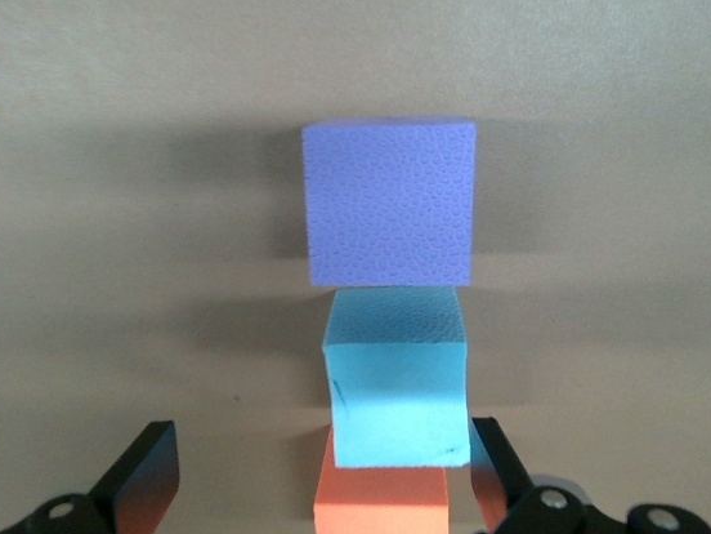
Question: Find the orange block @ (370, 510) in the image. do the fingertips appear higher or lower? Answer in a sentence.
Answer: In the image, the fingertips appear higher than the orange block @ (370, 510).

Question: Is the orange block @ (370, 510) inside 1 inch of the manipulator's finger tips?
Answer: No

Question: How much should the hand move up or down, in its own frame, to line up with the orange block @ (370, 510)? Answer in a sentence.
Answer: In the end effector's frame, the vertical correction needed to align with the orange block @ (370, 510) is 2.6 inches down.

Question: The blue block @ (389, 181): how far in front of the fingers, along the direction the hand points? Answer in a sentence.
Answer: The approach-axis offset between the TCP and the blue block @ (389, 181) is 0.8 inches.

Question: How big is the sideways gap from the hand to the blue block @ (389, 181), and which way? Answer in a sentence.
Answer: Lining my fingers up with the blue block @ (389, 181) takes a sideways move of 0.9 inches to the right.

